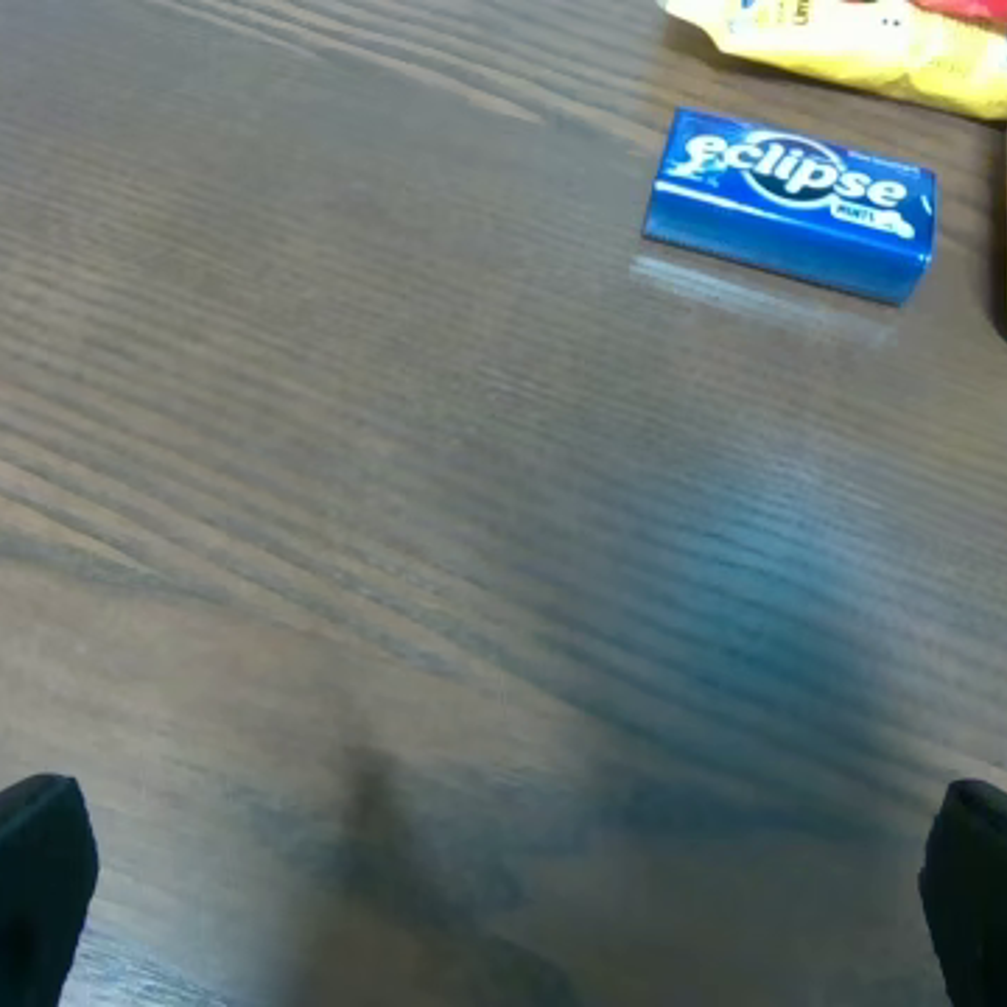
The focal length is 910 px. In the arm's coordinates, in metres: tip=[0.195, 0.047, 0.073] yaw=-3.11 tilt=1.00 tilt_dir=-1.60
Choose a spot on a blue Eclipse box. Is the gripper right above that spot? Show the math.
Blue Eclipse box: at (793, 205)
Spot straight below the gripper: (451, 924)
Gap right in the image ~ 0.084 m
Gap up in the image ~ 0.174 m
Image right, in the arm's axes = (cos(yaw), sin(yaw)) = (cos(-3.11), sin(-3.11)) = (-1.000, -0.032)
Image up, in the arm's axes = (-sin(yaw), cos(yaw)) = (0.032, -1.000)
Move = gap right * image right + gap up * image up = 0.084 * (-1.000, -0.032) + 0.174 * (0.032, -1.000) = (-0.078, -0.177) m
Goal = tip + move = (0.195, 0.047) + (-0.078, -0.177) = (0.117, -0.130) m
Length of the move = sqrt((-0.078)**2 + (-0.177)**2) = 0.193 m
Lined up (within 0.02 m)? 0.193 >= 0.02, so no
